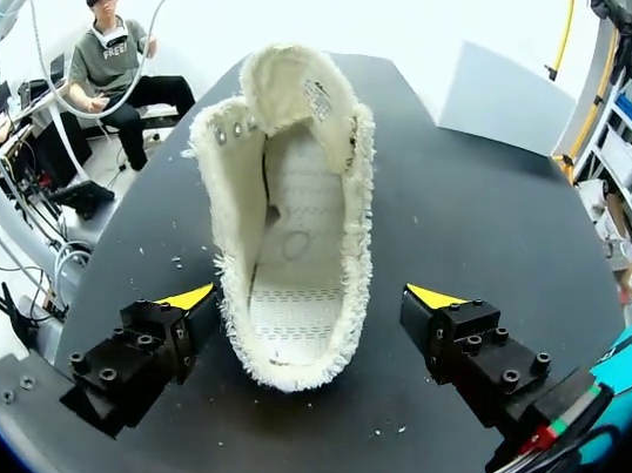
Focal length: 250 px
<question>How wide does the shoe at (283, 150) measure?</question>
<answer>7.6 cm</answer>
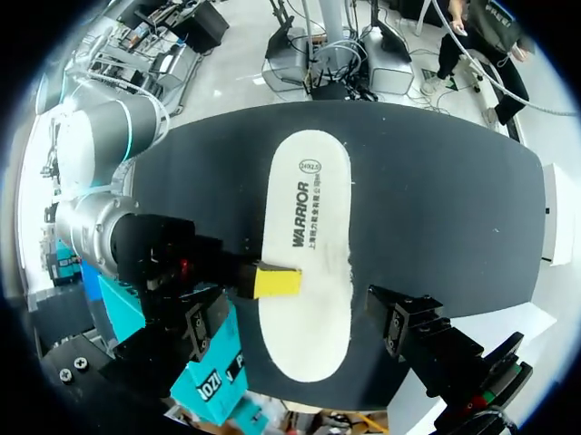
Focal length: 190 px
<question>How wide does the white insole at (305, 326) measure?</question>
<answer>6.9 cm</answer>
